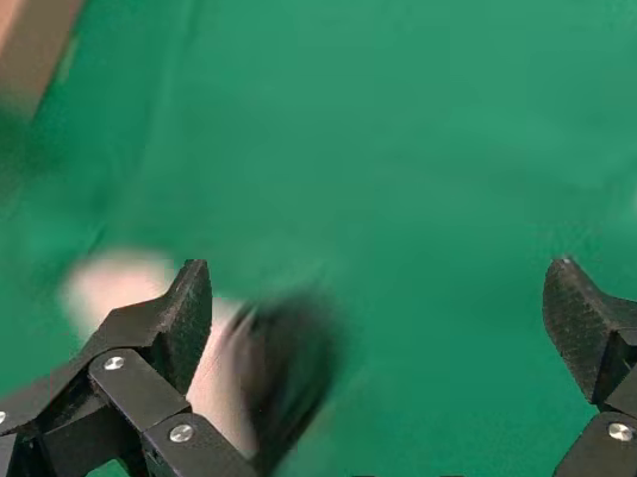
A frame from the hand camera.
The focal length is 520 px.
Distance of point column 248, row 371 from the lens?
32.8 cm
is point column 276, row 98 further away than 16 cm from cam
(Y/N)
Y
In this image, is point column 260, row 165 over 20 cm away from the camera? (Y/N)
Y
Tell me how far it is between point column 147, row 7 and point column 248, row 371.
25.2 cm
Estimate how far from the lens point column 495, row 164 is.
31.2 cm
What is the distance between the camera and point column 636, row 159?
29.8 cm
